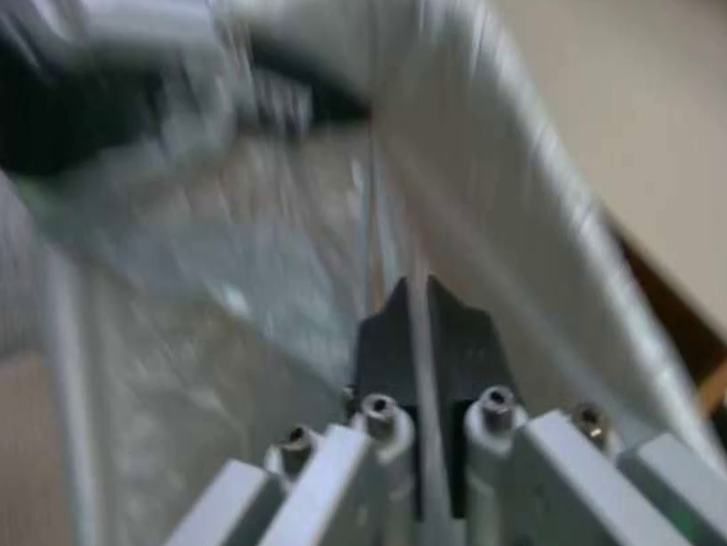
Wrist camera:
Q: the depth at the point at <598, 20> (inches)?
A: About 13.3 in from the camera.
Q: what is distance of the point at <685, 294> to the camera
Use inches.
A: About 13.0 in from the camera.
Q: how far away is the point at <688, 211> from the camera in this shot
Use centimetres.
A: It's roughly 31.3 cm from the lens.
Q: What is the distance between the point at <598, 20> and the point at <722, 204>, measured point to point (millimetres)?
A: Around 141 mm.
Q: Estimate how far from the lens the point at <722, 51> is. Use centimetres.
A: Roughly 27.5 cm from the viewpoint.
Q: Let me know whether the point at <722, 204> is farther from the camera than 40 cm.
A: No.
